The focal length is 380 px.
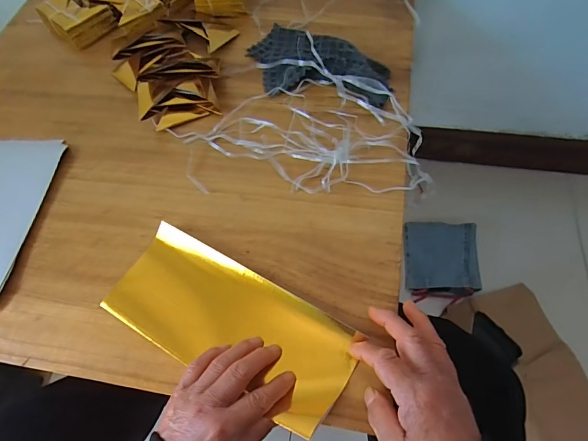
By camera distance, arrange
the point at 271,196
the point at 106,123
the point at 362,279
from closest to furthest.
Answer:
the point at 362,279 < the point at 271,196 < the point at 106,123

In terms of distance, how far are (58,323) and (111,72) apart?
365 millimetres

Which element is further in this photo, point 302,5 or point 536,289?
point 536,289

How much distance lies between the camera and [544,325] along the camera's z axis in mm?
775

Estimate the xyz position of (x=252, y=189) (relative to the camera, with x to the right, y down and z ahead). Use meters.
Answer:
(-0.048, -0.036, 0.444)

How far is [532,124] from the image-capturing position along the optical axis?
850 millimetres

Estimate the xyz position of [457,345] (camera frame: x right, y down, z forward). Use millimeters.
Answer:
(176, 134, 408)

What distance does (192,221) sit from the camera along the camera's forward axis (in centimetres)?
43.2

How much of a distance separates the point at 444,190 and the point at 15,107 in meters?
0.889

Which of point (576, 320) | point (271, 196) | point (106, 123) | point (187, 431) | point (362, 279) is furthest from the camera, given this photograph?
point (576, 320)

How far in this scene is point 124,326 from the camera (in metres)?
0.377

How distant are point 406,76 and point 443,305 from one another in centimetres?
51.7

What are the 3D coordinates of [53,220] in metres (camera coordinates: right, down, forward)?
(-0.282, 0.000, 0.445)

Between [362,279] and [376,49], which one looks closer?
[362,279]

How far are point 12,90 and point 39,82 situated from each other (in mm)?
37

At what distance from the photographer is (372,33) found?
0.563 meters

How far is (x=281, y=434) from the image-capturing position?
732mm

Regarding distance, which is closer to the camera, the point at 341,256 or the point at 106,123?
the point at 341,256

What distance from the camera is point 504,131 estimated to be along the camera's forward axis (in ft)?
2.869

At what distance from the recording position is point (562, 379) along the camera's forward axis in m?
0.729

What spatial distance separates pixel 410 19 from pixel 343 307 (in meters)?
0.445

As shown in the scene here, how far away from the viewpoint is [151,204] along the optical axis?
448mm

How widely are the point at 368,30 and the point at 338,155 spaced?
255 mm
